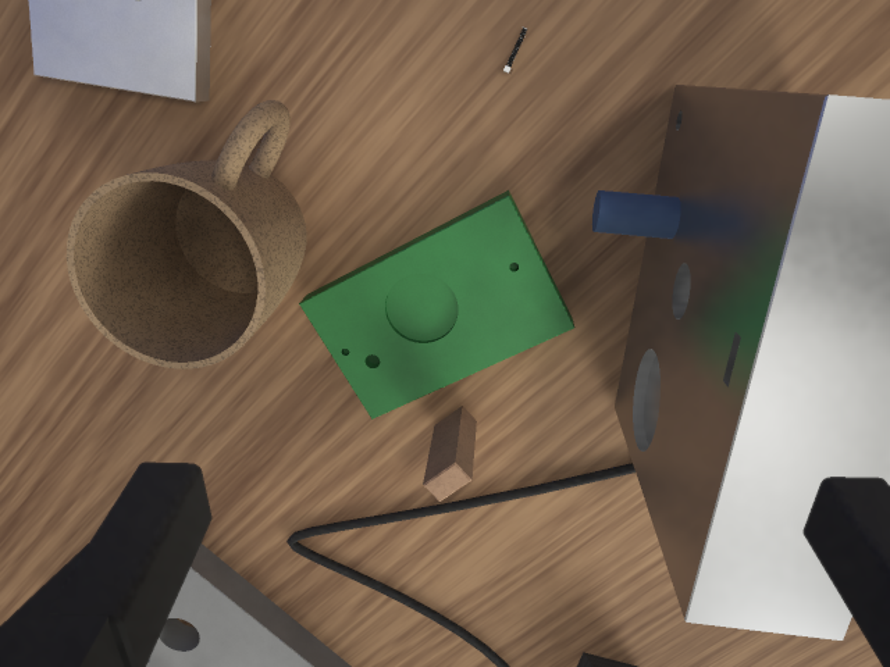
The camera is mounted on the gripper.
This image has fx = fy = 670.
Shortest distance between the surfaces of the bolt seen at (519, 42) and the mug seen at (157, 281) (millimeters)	98
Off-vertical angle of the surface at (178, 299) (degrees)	5
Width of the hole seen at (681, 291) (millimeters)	23
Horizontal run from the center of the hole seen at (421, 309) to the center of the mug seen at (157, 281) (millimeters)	102
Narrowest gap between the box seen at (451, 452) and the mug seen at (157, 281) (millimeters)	108
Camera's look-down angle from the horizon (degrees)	68
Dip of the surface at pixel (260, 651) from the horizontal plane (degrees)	0
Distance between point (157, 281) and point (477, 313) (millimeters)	158
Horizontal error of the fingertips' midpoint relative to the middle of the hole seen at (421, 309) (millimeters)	64
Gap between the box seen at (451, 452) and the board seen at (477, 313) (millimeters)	20
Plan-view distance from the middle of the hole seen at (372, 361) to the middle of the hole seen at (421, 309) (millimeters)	40
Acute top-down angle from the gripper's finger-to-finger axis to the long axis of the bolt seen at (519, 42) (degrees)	66
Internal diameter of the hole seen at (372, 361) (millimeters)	8
